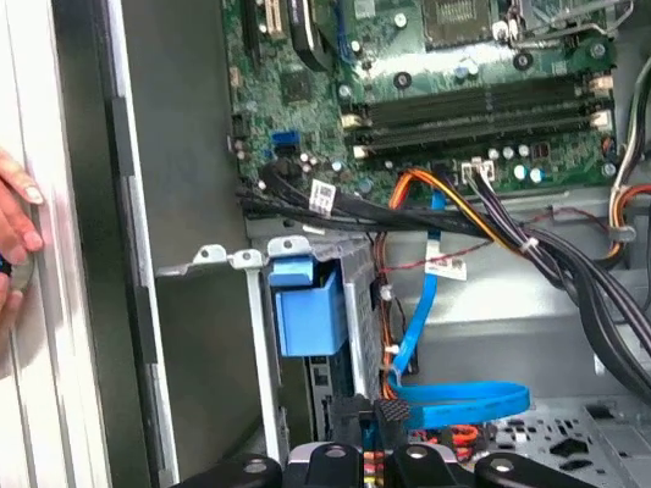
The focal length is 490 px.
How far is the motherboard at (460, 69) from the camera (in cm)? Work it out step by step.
Physical size: about 24.3 cm
Edges: (230, 69), (611, 69)
Size in the image = 611 - 230 = 381 px
Distance from the camera = focal length * physical size / size in the image = 490 * 24.3 / 381 = 31.3 cm
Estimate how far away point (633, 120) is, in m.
0.286
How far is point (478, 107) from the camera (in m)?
0.300
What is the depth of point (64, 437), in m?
0.413
